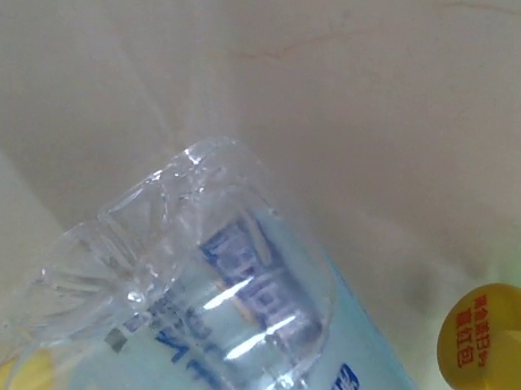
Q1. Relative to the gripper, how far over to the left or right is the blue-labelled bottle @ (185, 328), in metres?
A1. To line the gripper up with the blue-labelled bottle @ (185, 328), it needs to move 0.016m left.

